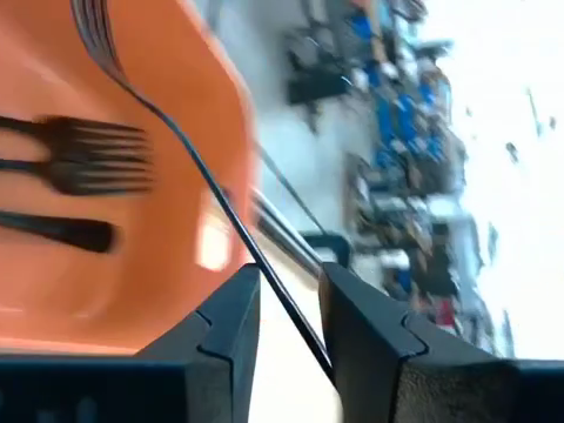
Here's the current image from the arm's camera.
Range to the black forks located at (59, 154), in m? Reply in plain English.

Along the camera's viewing axis, the black forks located at (59, 154) is 0.179 meters out.

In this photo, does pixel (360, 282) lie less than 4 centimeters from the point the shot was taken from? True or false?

False

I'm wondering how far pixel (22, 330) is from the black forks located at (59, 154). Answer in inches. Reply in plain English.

Straight-line distance, the black forks located at (59, 154) to pixel (22, 330): 3.2 inches.

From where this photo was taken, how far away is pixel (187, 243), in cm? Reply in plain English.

Pixel (187, 243) appears at a camera distance of 20.5 centimeters.

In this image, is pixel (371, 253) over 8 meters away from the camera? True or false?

False

